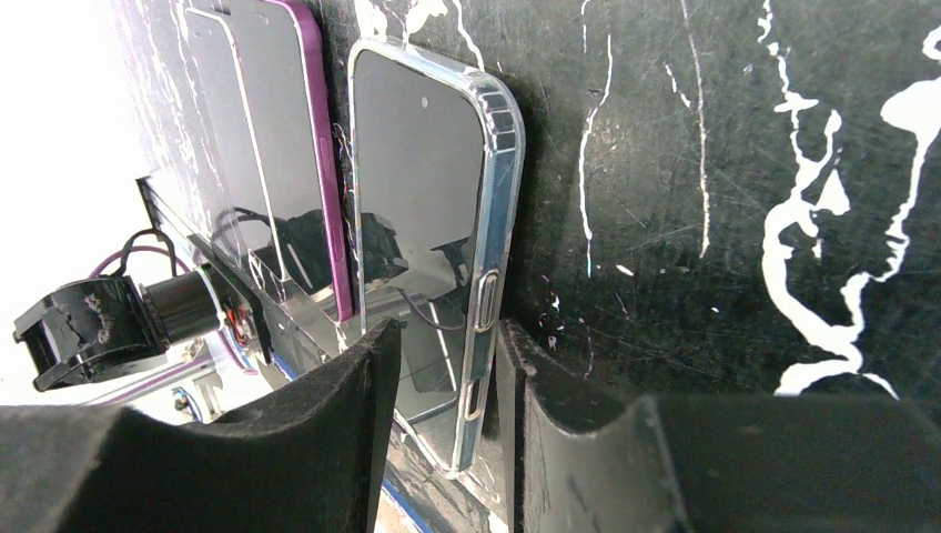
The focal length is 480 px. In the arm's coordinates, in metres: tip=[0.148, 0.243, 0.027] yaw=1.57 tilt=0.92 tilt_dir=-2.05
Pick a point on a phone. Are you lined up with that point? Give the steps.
Phone: pixel (439, 138)
Going straight down, the gripper lands at: (455, 323)
Gap right in the picture: about -0.005 m
Gap up in the picture: about 0.056 m
Picture right, in the arm's axes = (cos(yaw), sin(yaw)) = (cos(1.57), sin(1.57)) = (0.001, 1.000)
Picture up, in the arm's axes = (-sin(yaw), cos(yaw)) = (-1.000, 0.001)
Move = gap right * picture right + gap up * picture up = -0.005 * (0.001, 1.000) + 0.056 * (-1.000, 0.001) = (-0.056, -0.005) m
New position = tip + move = (0.148, 0.243) + (-0.056, -0.005) = (0.092, 0.238) m
Distance to move = sqrt((-0.056)^2 + (-0.005)^2) = 0.056 m
Lined up (within 0.02 m)? 0.056 >= 0.02, so no
